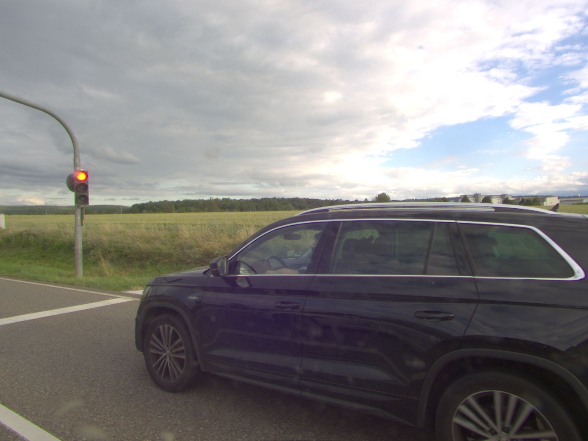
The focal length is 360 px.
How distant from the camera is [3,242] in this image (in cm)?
2308

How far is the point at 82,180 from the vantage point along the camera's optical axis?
1209 cm

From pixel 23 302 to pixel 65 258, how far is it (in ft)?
38.8

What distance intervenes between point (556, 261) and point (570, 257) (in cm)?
7

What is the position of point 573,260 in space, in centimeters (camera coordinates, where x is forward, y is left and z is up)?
(188, -147, -20)

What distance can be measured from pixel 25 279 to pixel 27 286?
5.62ft

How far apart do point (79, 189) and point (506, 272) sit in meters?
13.1

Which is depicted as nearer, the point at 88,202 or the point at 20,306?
the point at 20,306

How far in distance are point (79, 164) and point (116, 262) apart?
4951 mm

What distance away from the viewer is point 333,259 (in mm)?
2513

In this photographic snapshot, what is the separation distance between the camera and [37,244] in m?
21.1

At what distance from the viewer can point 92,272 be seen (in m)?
13.0

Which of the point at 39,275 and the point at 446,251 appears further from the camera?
the point at 39,275

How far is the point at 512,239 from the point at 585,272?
38 cm

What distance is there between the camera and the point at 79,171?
1199cm

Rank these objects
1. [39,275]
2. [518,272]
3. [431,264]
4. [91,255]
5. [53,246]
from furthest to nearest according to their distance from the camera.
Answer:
[53,246], [91,255], [39,275], [431,264], [518,272]

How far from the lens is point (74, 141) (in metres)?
12.2

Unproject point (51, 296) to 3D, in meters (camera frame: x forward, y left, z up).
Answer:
(8.27, 5.53, -1.67)

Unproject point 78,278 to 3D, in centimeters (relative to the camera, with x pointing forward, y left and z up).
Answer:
(1070, 633, -164)

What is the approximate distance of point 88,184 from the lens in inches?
479

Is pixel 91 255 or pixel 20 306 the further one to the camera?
pixel 91 255

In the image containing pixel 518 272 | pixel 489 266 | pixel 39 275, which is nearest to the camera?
pixel 518 272

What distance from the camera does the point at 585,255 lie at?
188 centimetres
